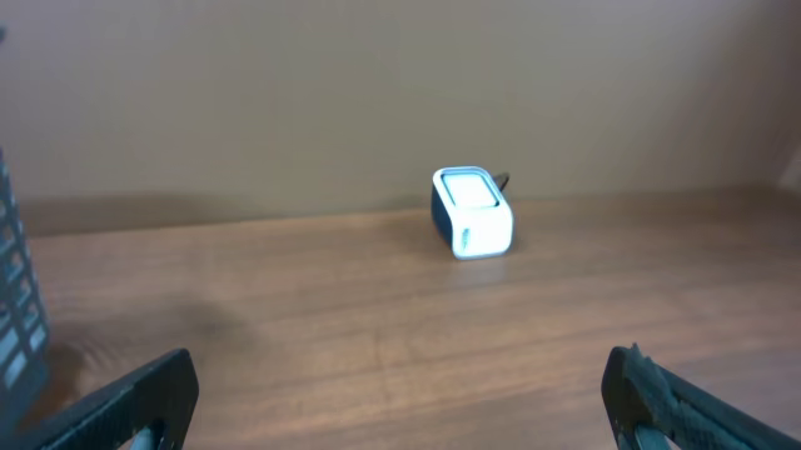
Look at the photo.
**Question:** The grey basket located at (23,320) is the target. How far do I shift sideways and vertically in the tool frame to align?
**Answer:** 28 cm to the left / 12 cm down.

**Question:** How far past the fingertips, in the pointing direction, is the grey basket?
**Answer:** Roughly 16 cm.

